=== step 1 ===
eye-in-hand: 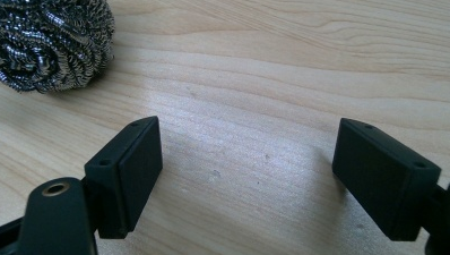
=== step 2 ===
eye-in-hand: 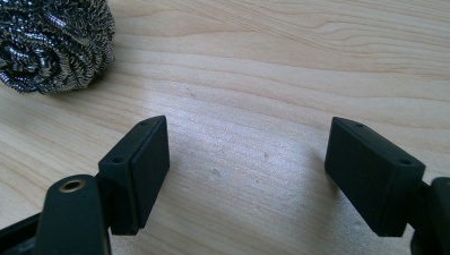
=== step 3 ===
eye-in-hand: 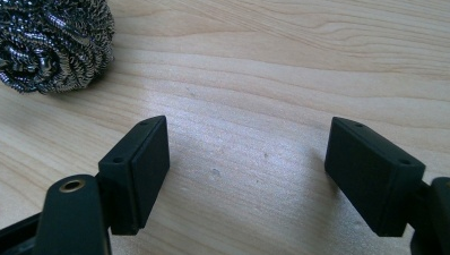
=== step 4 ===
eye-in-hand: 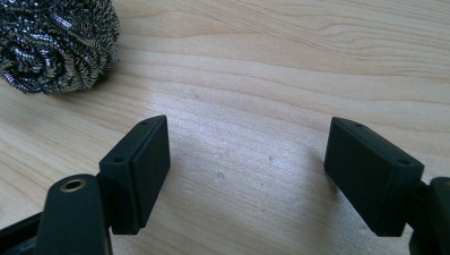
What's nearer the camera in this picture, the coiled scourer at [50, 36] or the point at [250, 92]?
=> the coiled scourer at [50, 36]
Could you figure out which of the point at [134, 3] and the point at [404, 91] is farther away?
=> the point at [134, 3]
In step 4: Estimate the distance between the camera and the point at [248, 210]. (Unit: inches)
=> approximately 3.9 in
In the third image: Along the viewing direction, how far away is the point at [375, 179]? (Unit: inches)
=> approximately 2.6 in
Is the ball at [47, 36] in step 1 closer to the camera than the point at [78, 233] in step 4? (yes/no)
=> no
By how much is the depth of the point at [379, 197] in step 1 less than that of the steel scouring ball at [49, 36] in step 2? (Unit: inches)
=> 0.9 in
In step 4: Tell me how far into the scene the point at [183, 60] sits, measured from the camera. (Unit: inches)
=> approximately 5.3 in
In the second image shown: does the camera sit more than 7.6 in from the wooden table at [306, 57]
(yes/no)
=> no
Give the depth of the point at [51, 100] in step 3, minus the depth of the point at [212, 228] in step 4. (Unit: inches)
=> 1.1 in
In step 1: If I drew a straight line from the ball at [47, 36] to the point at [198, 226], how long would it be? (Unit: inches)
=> approximately 3.6 in
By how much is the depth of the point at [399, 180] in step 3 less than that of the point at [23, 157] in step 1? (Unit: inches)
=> 1.8 in
